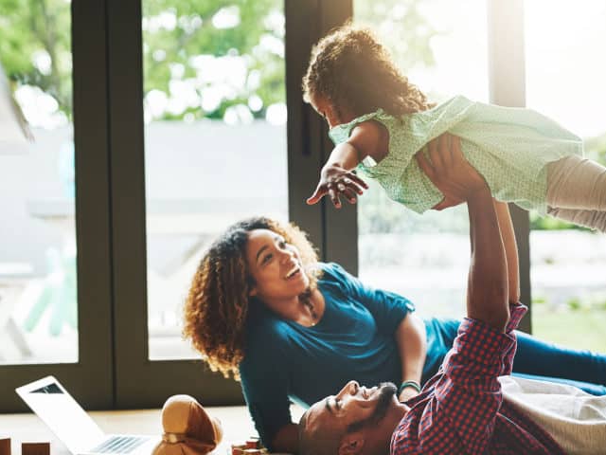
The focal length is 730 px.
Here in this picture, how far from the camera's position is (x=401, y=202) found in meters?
1.63

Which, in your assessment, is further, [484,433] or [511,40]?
[511,40]

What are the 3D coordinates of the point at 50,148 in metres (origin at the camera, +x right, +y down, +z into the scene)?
(-0.89, -0.28, 2.56)

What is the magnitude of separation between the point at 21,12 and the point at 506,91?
171 centimetres

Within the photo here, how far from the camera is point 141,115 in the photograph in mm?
2519

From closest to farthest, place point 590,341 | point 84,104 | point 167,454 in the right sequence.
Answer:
point 167,454 → point 84,104 → point 590,341

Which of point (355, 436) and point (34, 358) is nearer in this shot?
point (355, 436)

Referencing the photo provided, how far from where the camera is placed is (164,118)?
259cm

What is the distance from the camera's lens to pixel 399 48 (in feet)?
8.62

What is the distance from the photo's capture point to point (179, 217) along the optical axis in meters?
2.61

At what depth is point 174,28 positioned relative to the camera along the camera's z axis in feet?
8.34

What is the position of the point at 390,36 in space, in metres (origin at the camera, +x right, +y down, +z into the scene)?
(0.31, -0.68, 2.61)

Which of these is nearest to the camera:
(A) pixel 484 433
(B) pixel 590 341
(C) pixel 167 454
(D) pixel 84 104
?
(A) pixel 484 433

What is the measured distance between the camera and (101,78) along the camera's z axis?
2505 mm

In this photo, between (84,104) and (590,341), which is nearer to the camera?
(84,104)

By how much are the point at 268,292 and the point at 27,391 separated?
2.35ft

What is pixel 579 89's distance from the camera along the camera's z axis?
11.6ft

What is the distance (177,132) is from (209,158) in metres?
0.15

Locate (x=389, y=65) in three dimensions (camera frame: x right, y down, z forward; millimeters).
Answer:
(194, -361, 1631)

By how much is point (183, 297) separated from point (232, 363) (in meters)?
0.25

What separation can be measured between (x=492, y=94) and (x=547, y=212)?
3.69 feet

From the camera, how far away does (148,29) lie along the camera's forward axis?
2546 millimetres

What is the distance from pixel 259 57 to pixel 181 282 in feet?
2.78
